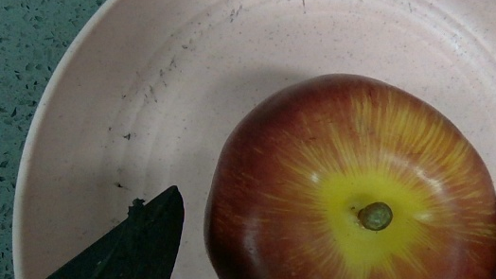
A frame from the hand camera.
**Question:** What's the approach-axis offset to the plate near (272, 0) from the fingertips (inches)? Roughly is fine. Tell me briefly.
**Answer:** Around 3 inches forward.

**Question:** Which way is the plate near (272, 0) from the fingertips, left or right, and how far (inches)? Roughly is fine. Tell me briefly.
**Answer:** Just about 1 inch left.

**Question:** How far off is the apple near (354, 236) from whoever took this picture (inches)? Roughly is fine. Tell me briefly.
**Answer:** 3 inches.

